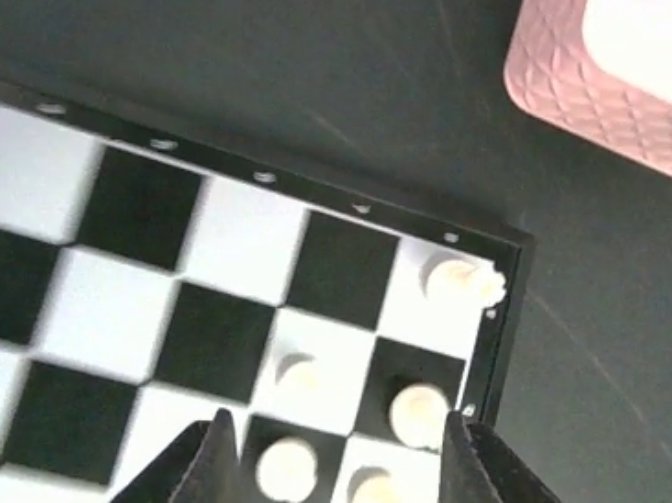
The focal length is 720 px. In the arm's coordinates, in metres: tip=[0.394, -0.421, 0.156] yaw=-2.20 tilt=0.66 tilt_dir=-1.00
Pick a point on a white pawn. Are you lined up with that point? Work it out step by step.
White pawn: pixel (417, 412)
Going straight down, the gripper lands at: (232, 386)
Offset right in the image ~ 0.057 m
Offset up in the image ~ -0.008 m
Image right, in the arm's axes = (cos(yaw), sin(yaw)) = (cos(-2.20), sin(-2.20)) = (-0.589, -0.808)
Image up, in the arm's axes = (-sin(yaw), cos(yaw)) = (0.808, -0.589)
Move = offset right * image right + offset up * image up = 0.057 * (-0.589, -0.808) + (-0.008) * (0.808, -0.589) = (-0.040, -0.041) m
Target = tip + move = (0.394, -0.421) + (-0.040, -0.041) = (0.354, -0.462) m
Length of the move = sqrt((-0.040)**2 + (-0.041)**2) = 0.057 m
Lined up (within 0.02 m)? 0.057 >= 0.02, so no
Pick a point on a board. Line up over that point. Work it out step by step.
Board: pixel (10, 283)
Going straight down, the gripper lands at: (232, 386)
Offset right in the image ~ -0.061 m
Offset up in the image ~ 0.028 m
Image right, in the arm's axes = (cos(yaw), sin(yaw)) = (cos(-2.20), sin(-2.20)) = (-0.589, -0.808)
Image up, in the arm's axes = (-sin(yaw), cos(yaw)) = (0.808, -0.589)
Move = offset right * image right + offset up * image up = -0.061 * (-0.589, -0.808) + 0.028 * (0.808, -0.589) = (0.059, 0.033) m
Target = tip + move = (0.394, -0.421) + (0.059, 0.033) = (0.453, -0.388) m
Length of the move = sqrt(0.059**2 + 0.033**2) = 0.068 m
Lined up already (within 0.02 m)? 0.068 >= 0.02, so no
